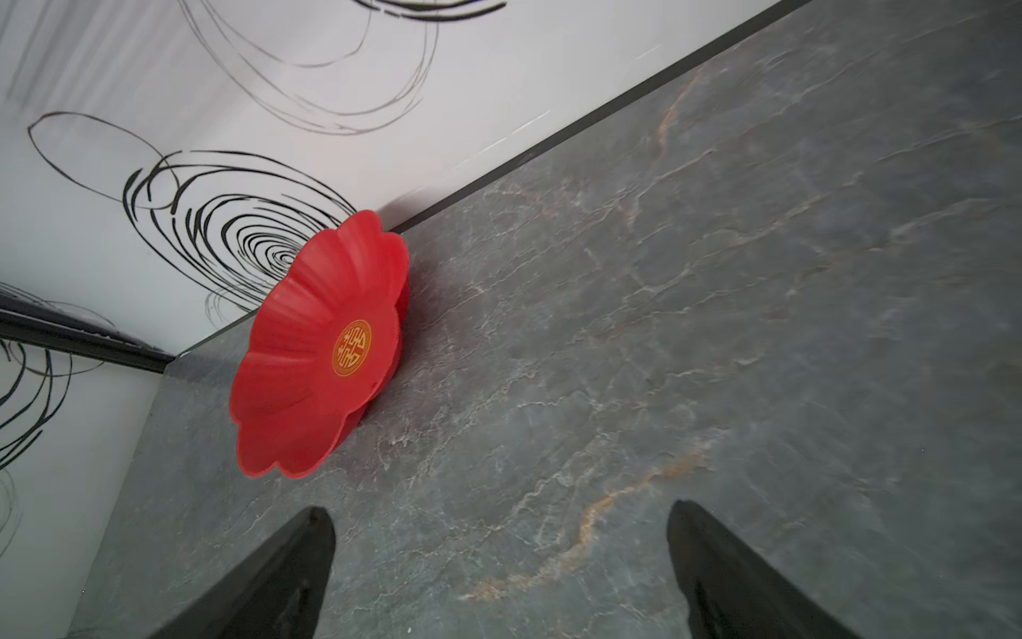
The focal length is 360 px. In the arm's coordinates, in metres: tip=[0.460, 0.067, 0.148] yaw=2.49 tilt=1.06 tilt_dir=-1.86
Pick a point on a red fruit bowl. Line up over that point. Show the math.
Red fruit bowl: pixel (324, 340)
Spot straight below the gripper: (634, 523)
Error right in the image ~ -0.325 m
Error up in the image ~ 0.176 m
Image right, in the arm's axes = (cos(yaw), sin(yaw)) = (cos(2.49), sin(2.49)) = (-0.795, 0.606)
Image up, in the arm's axes = (-sin(yaw), cos(yaw)) = (-0.606, -0.795)
Move = error right * image right + error up * image up = -0.325 * (-0.795, 0.606) + 0.176 * (-0.606, -0.795) = (0.152, -0.337) m
Target = tip + move = (0.460, 0.067) + (0.152, -0.337) = (0.612, -0.270) m
Distance to move = sqrt(0.152**2 + (-0.337)**2) = 0.370 m
Lined up already (within 0.02 m)? 0.370 >= 0.02, so no
